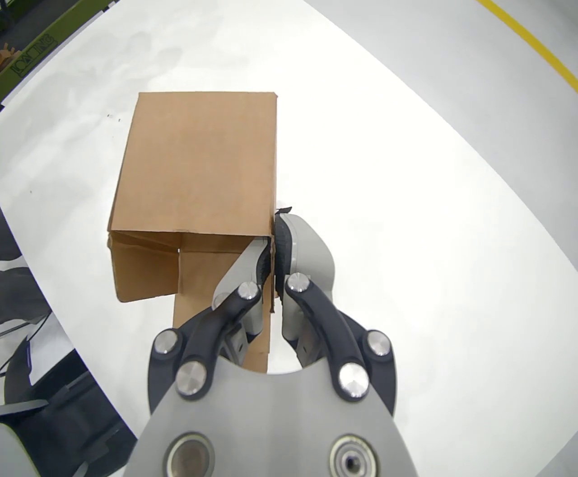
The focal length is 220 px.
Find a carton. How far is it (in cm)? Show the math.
Pixel: (195, 189)
Edge pixels: (112, 208), (274, 210)
Apparent size = sqrt((274 - 112)^2 + (210 - 208)^2) = 162 px
Physical size: about 8.0 cm
Depth = focal length * physical size / apparent size = 220 * 8.0 / 162 = 10.9 cm
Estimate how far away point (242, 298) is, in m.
0.08
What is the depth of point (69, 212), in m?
0.31
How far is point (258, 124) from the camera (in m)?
0.12
